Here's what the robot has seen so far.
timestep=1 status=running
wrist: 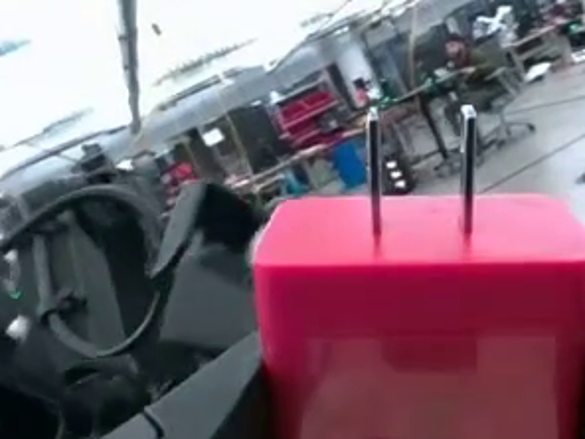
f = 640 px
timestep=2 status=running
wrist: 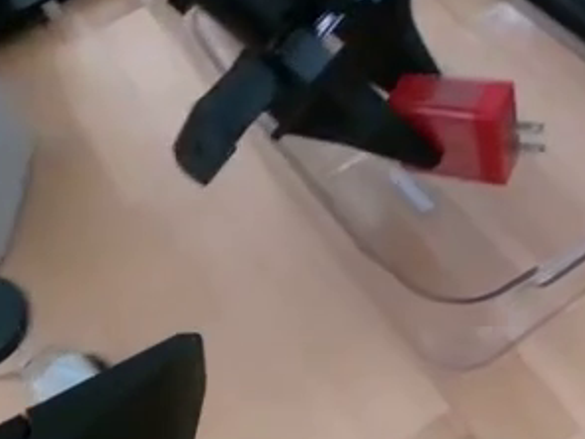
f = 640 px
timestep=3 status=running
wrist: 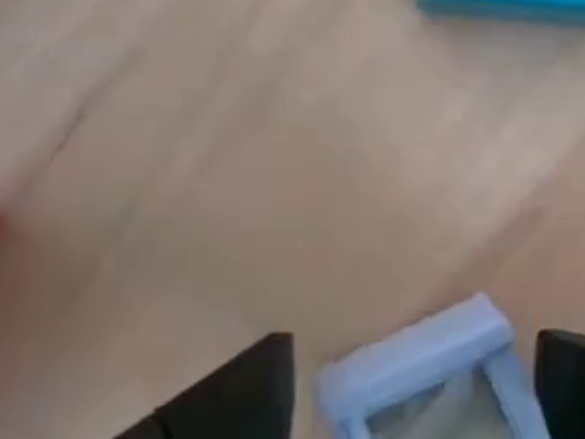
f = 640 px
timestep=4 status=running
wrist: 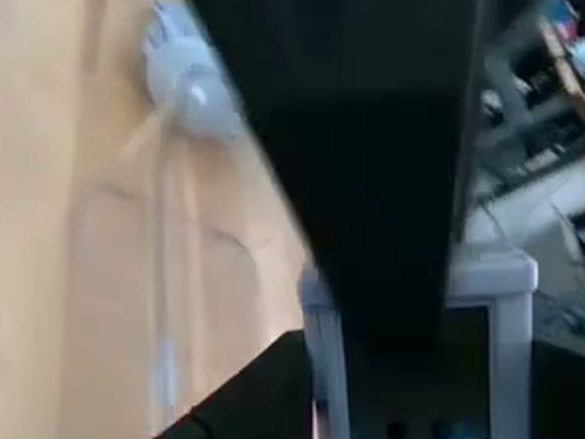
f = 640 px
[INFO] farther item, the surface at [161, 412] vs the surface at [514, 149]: surface at [514, 149]
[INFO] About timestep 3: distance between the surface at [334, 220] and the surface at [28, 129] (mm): 56
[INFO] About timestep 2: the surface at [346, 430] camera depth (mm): 334
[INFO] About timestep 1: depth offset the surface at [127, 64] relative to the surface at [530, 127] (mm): -1136
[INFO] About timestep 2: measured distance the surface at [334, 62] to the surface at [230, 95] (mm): 53
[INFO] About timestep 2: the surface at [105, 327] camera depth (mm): 400
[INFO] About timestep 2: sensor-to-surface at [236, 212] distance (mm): 430
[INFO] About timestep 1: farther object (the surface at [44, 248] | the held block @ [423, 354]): surface at [44, 248]
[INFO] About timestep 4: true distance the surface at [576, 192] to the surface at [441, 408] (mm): 3868
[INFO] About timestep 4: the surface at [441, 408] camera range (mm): 93
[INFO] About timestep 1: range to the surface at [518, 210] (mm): 95
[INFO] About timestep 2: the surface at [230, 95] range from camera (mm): 250
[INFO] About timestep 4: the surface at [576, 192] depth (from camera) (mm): 3594
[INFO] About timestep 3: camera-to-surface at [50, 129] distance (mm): 118
